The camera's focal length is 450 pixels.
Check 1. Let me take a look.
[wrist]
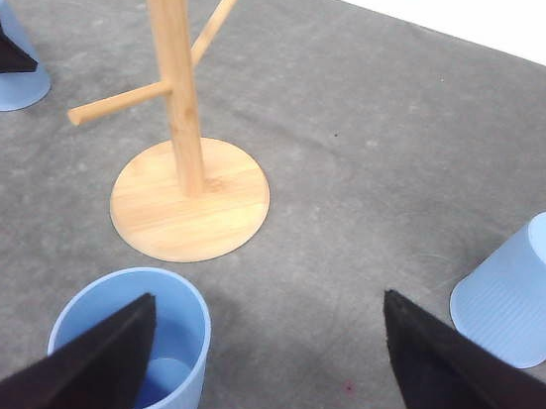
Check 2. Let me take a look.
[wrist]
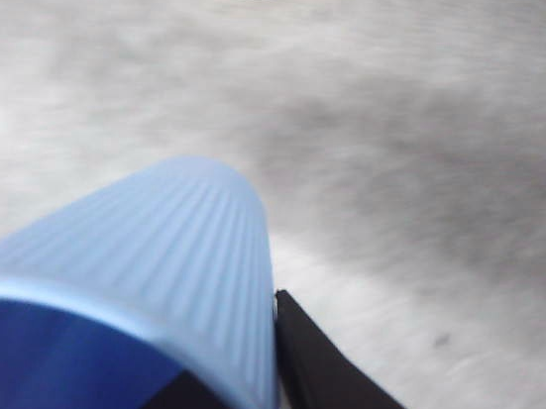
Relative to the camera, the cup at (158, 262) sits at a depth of 7.9 centimetres.
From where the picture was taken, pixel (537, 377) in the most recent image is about 18.1 centimetres away.
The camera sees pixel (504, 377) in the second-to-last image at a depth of 8.1 centimetres.
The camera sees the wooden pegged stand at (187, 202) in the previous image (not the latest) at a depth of 42.1 centimetres.
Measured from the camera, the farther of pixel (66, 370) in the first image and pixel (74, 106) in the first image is pixel (74, 106) in the first image.
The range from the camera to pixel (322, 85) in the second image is 22.5 centimetres.
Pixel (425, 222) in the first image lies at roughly 43.7 centimetres from the camera.
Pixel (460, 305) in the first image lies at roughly 36.9 centimetres from the camera.
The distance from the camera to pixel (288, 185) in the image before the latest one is 45.9 centimetres.
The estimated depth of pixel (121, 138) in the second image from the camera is 28.6 centimetres.
